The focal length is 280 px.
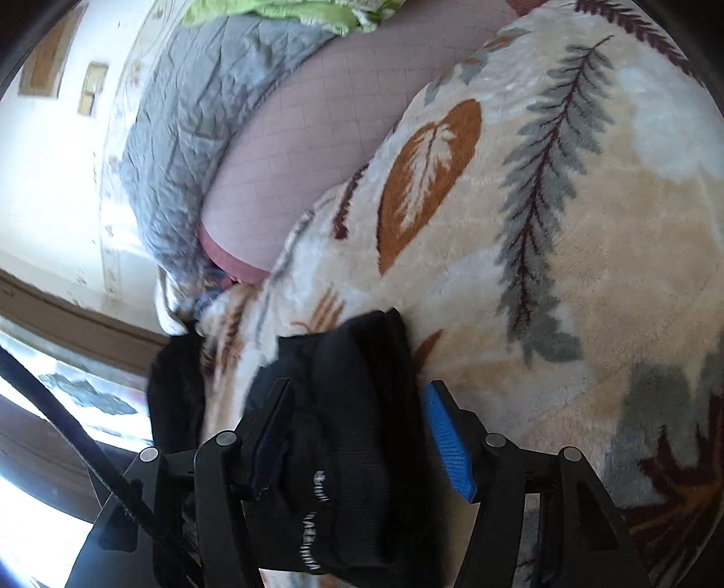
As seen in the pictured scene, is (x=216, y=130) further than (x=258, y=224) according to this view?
No

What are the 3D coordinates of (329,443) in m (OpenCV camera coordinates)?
(-0.015, 0.072, 0.138)

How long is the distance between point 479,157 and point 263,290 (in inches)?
16.43

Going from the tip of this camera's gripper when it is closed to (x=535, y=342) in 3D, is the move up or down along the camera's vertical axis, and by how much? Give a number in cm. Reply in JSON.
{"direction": "up", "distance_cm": 2.3}

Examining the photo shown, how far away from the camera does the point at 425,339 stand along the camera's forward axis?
15.7cm

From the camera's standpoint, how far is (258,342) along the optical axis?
0.41 meters

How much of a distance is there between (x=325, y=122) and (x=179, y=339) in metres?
0.71

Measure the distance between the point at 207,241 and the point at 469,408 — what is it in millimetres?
557

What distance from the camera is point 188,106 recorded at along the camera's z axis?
0.850 feet

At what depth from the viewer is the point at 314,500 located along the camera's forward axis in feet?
0.46

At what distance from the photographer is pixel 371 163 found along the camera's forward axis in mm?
305

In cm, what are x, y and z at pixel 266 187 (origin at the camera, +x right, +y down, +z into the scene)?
(-14.2, -19.1, 38.6)

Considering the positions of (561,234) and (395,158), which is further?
(395,158)

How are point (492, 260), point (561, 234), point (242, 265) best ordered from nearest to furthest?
1. point (561, 234)
2. point (492, 260)
3. point (242, 265)

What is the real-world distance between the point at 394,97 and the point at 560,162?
0.851ft

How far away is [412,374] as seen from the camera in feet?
0.49

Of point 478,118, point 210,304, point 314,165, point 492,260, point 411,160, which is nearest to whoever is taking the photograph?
point 492,260

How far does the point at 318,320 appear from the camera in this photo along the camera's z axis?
266mm

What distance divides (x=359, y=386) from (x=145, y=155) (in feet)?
1.92

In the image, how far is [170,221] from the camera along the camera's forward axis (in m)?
0.43

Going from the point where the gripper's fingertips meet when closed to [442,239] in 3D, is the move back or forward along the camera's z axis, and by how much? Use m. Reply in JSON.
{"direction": "forward", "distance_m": 0.039}

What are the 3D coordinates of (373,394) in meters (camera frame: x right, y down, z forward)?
(0.008, 0.040, 0.130)

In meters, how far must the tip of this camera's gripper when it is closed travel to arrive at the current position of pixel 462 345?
0.06

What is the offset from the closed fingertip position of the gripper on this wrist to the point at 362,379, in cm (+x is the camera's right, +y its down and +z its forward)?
(0.1, -0.3, 0.4)

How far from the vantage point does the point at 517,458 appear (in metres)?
0.06

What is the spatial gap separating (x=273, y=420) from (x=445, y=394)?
65mm
